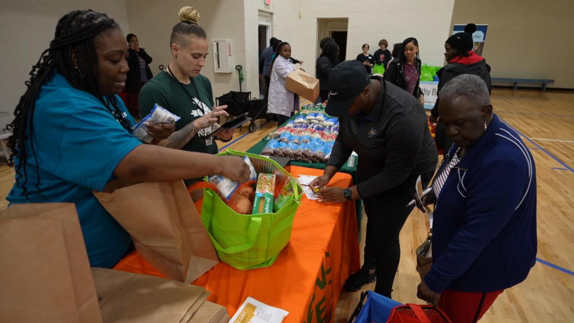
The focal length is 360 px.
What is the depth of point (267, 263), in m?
1.34
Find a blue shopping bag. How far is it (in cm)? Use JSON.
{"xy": [375, 308], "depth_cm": 145.7}
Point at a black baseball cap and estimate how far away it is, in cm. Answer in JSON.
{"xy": [346, 87], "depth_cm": 149.1}
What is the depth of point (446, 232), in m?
1.34
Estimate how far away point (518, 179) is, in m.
1.10
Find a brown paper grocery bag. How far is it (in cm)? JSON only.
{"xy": [162, 227], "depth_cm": 108.6}
